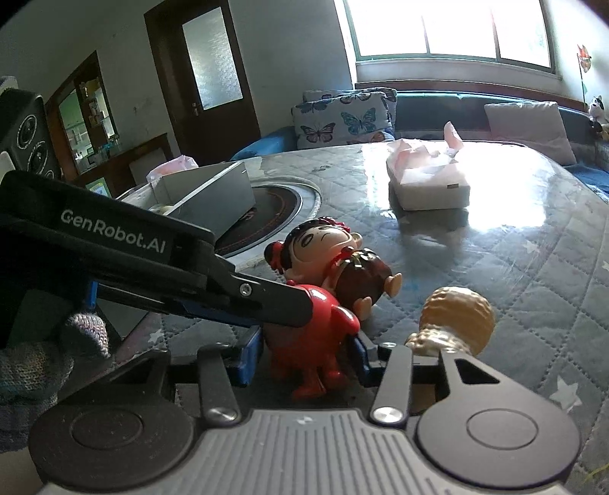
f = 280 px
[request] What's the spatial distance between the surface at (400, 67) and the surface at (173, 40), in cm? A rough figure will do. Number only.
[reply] 212
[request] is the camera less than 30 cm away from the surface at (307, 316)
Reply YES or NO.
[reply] YES
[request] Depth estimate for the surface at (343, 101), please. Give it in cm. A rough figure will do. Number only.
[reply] 149
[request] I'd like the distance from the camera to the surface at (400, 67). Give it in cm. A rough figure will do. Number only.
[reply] 189
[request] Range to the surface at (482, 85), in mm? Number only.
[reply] 1555
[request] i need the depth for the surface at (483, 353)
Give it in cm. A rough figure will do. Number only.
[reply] 15
